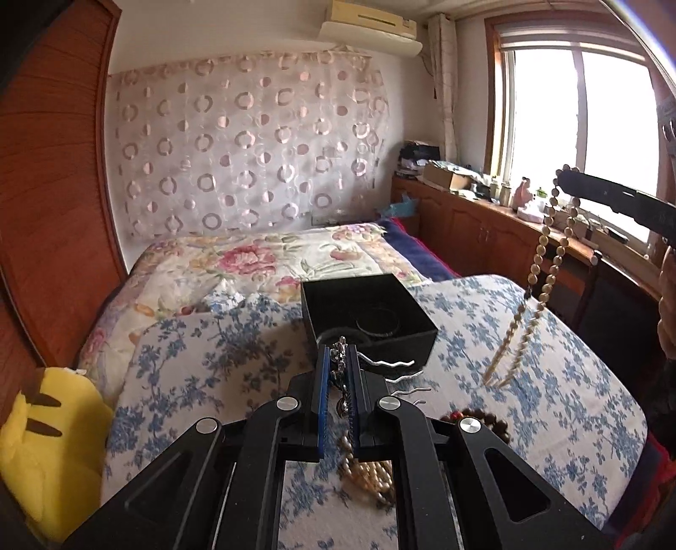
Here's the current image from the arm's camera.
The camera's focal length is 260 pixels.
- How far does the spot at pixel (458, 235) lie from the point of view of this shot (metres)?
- roughly 1.62 metres
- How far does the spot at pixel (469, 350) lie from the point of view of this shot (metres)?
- roughly 0.30 metres
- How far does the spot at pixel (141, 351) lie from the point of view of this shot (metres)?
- roughly 0.27 metres
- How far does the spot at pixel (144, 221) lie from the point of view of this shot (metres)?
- roughly 1.63 metres
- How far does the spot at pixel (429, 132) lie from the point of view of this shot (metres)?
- roughly 2.04 metres
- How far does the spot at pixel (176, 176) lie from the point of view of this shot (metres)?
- roughly 1.59 metres
